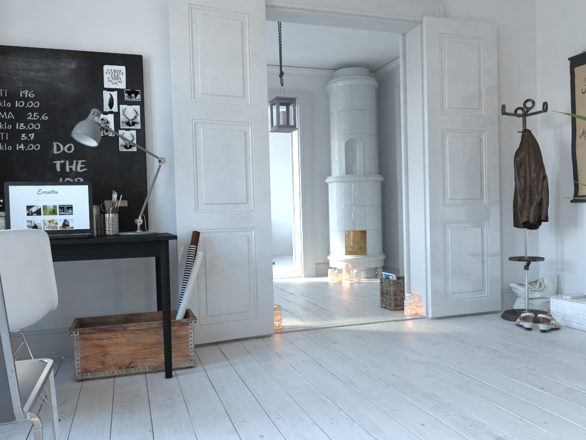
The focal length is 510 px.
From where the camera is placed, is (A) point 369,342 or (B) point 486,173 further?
(B) point 486,173

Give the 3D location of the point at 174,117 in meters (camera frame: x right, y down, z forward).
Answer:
(-0.75, -0.71, 3.23)

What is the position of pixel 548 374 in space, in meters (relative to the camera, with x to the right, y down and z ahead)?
(1.30, 0.74, 2.59)

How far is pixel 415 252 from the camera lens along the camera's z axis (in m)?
4.17

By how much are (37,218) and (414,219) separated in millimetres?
2766

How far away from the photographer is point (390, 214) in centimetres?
700

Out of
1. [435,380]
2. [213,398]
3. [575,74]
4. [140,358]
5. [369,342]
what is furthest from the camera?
[575,74]

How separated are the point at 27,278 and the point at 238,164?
169cm

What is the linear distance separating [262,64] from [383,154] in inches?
154

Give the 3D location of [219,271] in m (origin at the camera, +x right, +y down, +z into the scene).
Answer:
(-0.49, 0.28, 3.38)

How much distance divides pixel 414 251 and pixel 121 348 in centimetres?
245

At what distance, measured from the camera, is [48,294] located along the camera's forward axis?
84.4 inches

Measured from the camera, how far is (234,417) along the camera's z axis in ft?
7.04

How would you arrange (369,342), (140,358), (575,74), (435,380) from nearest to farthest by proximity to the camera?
(435,380) < (140,358) < (369,342) < (575,74)

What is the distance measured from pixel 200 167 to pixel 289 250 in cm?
779

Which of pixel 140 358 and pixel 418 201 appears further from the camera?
pixel 418 201

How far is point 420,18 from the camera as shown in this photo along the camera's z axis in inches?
155

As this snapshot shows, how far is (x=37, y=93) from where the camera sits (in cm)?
309

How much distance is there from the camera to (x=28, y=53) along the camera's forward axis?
121 inches

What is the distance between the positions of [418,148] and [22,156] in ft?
9.29

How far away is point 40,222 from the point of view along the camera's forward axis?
2811 millimetres

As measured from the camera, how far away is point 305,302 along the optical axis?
16.2ft

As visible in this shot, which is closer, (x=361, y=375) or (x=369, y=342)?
(x=361, y=375)
